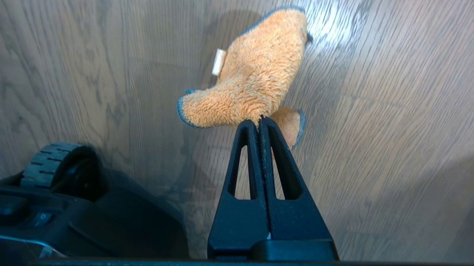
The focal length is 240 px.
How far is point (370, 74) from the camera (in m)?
0.450
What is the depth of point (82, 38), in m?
0.434
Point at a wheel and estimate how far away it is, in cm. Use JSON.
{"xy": [61, 171], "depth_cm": 44.5}
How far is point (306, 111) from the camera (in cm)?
48.4
